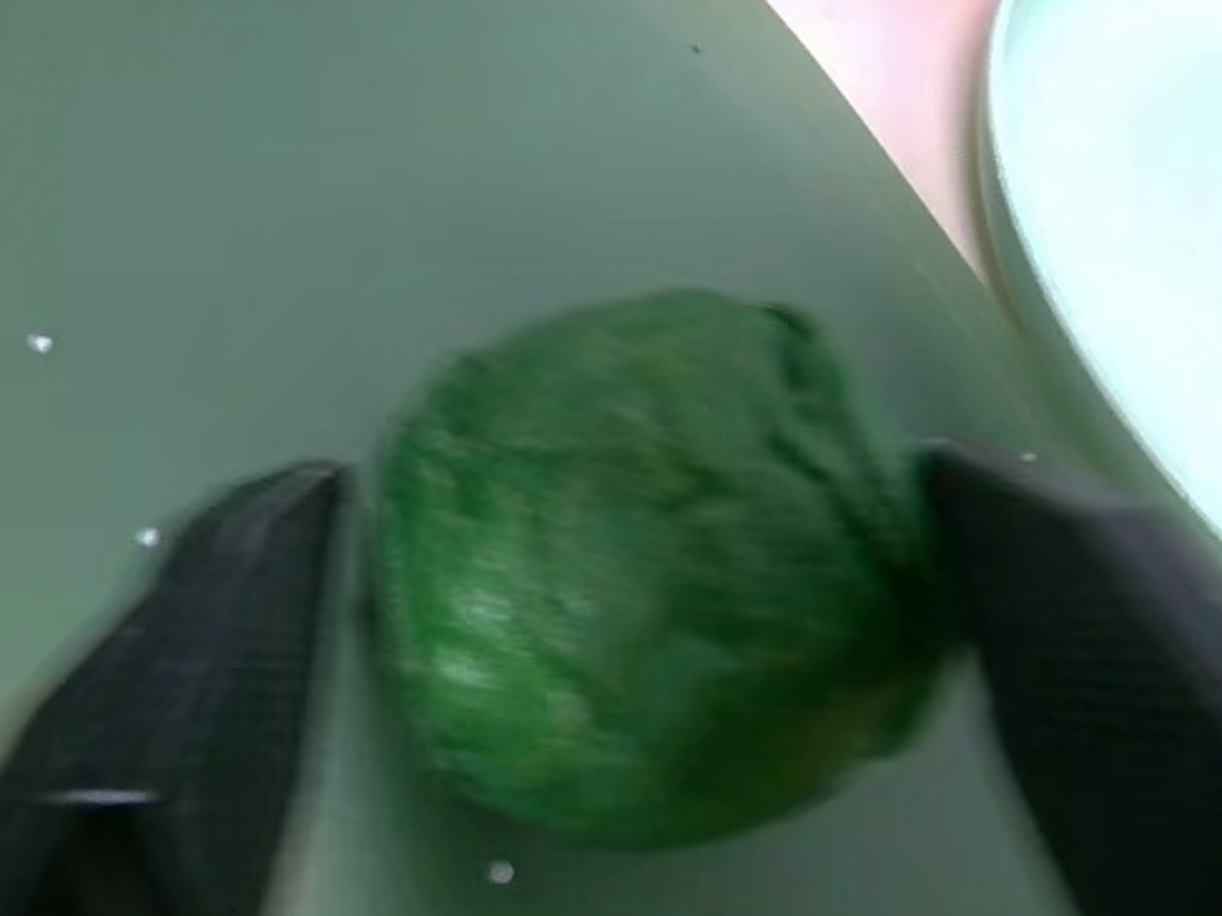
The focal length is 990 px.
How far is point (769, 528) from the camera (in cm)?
9.4
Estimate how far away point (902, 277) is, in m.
0.170
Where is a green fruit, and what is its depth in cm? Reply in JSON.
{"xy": [651, 563], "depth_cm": 9.3}
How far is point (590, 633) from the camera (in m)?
0.092
